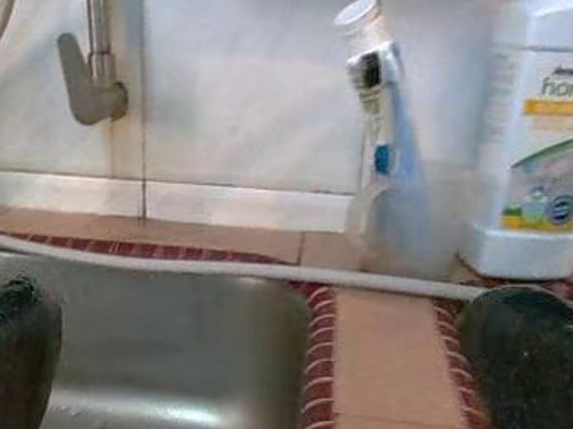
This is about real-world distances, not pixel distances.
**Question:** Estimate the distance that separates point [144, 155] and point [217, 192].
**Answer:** 7.3 cm.

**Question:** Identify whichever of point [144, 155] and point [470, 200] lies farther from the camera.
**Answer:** Point [144, 155].

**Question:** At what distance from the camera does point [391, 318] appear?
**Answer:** 41.7 cm.

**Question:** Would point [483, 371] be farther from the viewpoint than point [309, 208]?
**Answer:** No.

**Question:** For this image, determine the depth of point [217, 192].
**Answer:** 57.1 cm.

